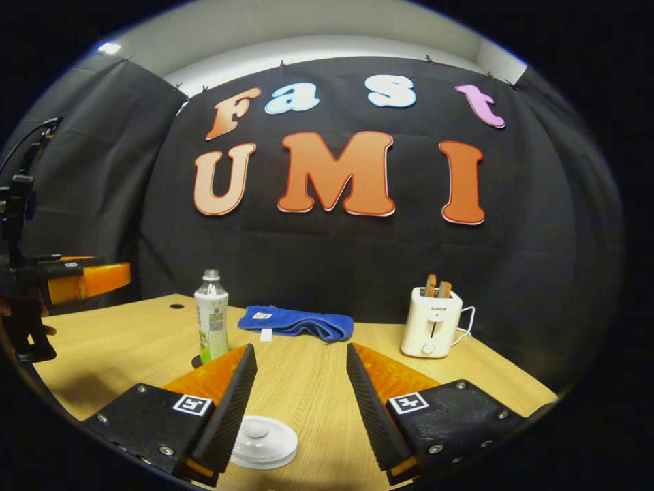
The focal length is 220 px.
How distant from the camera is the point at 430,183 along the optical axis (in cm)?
60.0

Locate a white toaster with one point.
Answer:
[432,321]

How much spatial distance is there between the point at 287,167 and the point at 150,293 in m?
0.99

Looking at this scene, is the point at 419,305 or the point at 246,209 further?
the point at 246,209

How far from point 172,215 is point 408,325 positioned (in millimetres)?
1055

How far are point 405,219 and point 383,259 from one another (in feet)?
0.51

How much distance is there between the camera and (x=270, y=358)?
0.42m

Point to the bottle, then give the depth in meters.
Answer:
[211, 317], 0.322 meters

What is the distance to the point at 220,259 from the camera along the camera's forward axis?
759 mm

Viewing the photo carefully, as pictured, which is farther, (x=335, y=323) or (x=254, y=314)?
(x=254, y=314)

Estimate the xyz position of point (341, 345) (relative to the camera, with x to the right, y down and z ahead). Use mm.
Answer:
(47, 304, 532)

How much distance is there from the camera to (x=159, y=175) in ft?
2.77

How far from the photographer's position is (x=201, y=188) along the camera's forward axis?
2.563 ft

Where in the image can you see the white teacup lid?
(264, 441)

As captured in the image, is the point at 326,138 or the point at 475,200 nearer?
the point at 475,200

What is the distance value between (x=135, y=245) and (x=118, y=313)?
1.552ft

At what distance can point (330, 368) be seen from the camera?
1.310ft

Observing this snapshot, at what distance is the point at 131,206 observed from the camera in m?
0.71

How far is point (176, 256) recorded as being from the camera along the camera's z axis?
2.651 ft

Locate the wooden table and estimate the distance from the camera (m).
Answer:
(302, 382), 0.332 m

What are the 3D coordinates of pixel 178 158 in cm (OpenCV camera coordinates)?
(-73.3, -51.7, 83.3)
